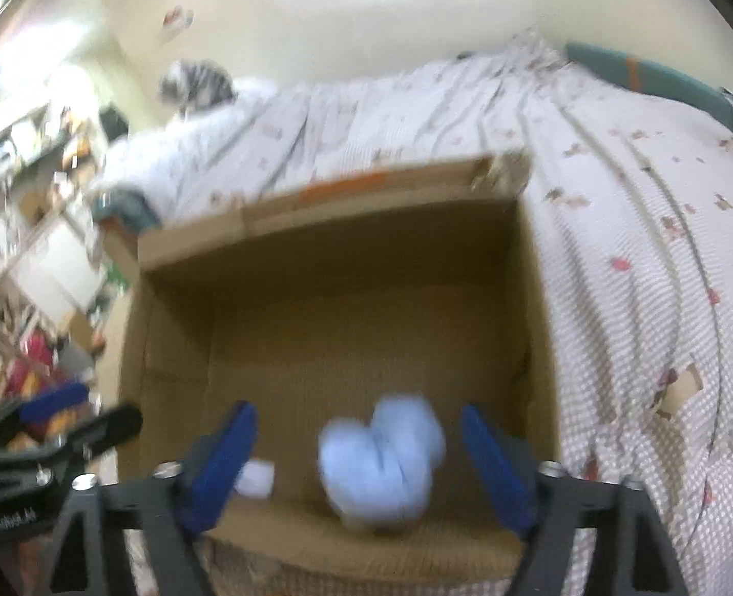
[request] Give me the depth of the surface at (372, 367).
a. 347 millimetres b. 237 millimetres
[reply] b
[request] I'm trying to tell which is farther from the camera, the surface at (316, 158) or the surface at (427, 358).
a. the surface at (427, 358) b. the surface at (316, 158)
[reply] b
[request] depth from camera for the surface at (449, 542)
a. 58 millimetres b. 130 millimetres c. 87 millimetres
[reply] b
